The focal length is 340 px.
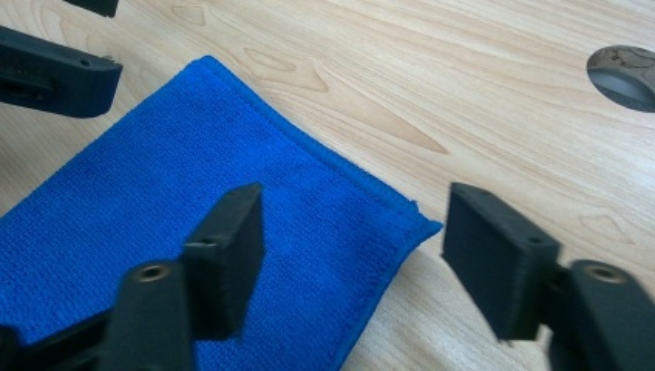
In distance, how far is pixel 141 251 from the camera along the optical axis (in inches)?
5.20

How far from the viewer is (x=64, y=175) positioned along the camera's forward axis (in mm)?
153

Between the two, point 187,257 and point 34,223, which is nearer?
point 187,257

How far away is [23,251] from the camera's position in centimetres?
14.0

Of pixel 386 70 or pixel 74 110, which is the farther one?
pixel 386 70

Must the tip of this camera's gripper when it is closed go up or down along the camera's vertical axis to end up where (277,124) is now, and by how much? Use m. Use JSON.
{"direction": "up", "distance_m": 0.036}

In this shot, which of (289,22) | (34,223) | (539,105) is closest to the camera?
(34,223)

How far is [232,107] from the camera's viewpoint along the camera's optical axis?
0.546 feet

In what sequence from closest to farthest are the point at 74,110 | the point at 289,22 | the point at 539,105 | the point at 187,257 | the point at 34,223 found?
the point at 187,257
the point at 74,110
the point at 34,223
the point at 539,105
the point at 289,22

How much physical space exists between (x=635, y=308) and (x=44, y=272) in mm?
186

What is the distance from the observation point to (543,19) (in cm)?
20.7

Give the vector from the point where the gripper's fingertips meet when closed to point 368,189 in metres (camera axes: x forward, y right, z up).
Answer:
(0.027, 0.008, 0.005)

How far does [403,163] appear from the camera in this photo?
16.3cm

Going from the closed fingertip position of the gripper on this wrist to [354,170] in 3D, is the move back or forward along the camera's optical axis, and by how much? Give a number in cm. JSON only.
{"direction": "forward", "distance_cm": 3.5}

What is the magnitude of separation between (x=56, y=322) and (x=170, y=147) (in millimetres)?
81

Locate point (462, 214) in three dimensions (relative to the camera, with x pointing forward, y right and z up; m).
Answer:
(0.087, 0.035, -0.008)

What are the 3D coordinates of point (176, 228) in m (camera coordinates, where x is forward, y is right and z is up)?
(0.137, -0.061, -0.018)

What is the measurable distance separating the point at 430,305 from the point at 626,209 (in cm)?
10.1

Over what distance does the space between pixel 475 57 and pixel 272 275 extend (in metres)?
0.17

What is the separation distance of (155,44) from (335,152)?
14.3 centimetres

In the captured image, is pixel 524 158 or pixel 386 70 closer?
pixel 524 158

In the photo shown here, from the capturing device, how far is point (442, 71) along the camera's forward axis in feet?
0.62

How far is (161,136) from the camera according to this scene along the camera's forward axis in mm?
161

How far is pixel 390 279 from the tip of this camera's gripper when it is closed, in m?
0.04

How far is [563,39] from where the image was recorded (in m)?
0.20

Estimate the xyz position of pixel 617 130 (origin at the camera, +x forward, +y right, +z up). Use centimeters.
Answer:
(16.7, 14.6, 2.7)

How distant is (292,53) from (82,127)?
12.3cm
